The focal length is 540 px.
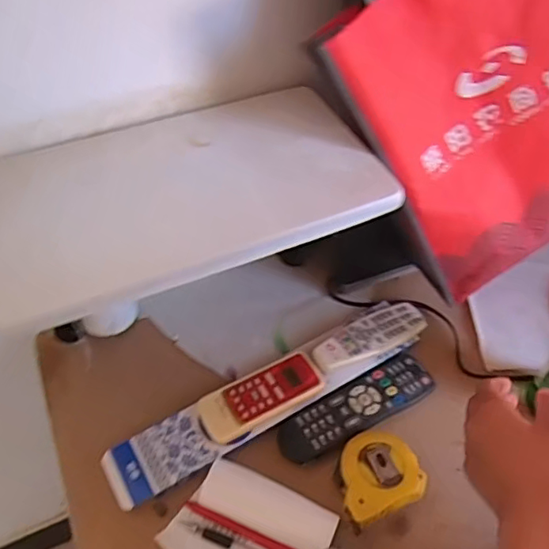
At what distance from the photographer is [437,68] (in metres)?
0.500

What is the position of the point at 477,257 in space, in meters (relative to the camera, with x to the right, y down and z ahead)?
(0.220, -0.018, 0.586)

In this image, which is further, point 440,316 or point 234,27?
point 440,316

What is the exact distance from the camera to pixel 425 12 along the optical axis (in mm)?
472

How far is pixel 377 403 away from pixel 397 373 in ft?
0.153

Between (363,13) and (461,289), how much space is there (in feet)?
1.059

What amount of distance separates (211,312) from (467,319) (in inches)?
12.66

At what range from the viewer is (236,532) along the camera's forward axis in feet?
1.675

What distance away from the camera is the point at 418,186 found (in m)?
0.532

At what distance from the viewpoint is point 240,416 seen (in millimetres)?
556

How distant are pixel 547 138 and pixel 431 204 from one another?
130mm

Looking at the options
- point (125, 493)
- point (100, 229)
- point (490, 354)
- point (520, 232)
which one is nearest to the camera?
point (100, 229)

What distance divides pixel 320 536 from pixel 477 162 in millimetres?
392

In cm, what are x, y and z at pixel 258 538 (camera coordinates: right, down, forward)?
(-1.5, 24.8, 50.7)

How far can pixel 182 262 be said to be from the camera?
47.4 centimetres

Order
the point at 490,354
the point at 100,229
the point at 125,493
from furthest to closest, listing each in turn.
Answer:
the point at 490,354 → the point at 125,493 → the point at 100,229

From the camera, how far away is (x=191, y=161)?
0.506 meters

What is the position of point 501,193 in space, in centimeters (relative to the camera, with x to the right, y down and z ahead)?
(23.3, -8.3, 55.6)

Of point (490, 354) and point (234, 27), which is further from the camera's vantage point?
point (490, 354)

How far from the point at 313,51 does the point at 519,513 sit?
1.305 ft

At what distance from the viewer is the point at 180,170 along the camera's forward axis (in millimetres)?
498

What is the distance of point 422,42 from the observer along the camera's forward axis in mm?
483

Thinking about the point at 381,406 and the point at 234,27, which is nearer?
the point at 234,27
